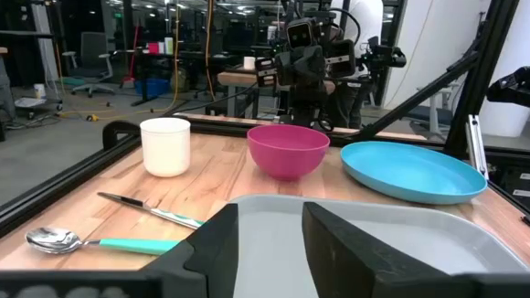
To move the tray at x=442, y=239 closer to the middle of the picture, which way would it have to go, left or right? left
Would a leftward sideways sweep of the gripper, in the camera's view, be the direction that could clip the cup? yes
